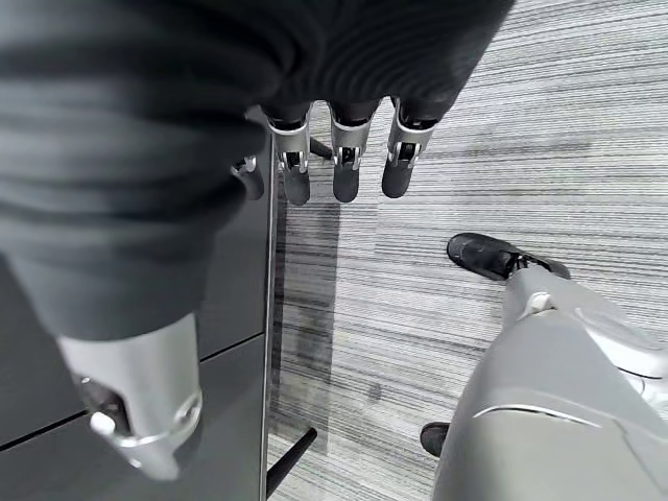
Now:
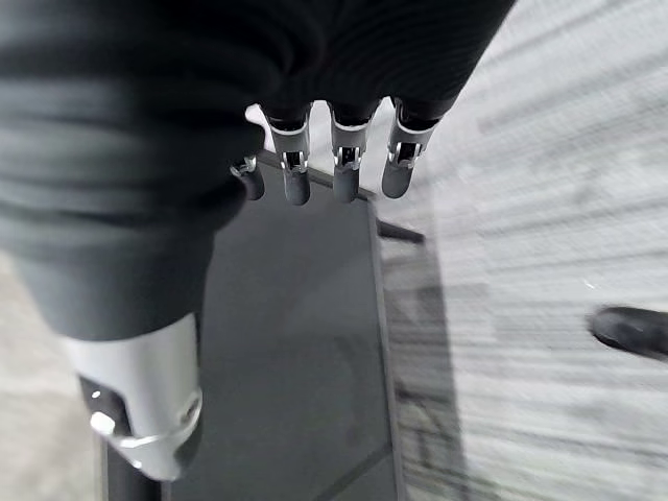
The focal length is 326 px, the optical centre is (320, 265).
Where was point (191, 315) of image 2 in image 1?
on the gripper
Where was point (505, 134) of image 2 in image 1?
hidden
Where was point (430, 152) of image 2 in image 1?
hidden
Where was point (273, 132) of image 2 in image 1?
on the gripper
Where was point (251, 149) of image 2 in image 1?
on the gripper
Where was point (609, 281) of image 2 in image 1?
[472, 207]
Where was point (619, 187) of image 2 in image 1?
[501, 120]
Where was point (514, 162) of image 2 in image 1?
hidden
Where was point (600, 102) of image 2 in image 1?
[507, 29]
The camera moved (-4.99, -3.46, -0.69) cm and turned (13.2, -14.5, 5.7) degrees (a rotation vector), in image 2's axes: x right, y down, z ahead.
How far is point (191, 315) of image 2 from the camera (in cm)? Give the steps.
Same point in image 1: it moves with the camera, so can't triangulate
Depth by eye ≈ 7.9 cm
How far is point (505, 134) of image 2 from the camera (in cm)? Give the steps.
Same point in image 1: hidden, so can't triangulate
Depth by eye ≈ 63.5 cm
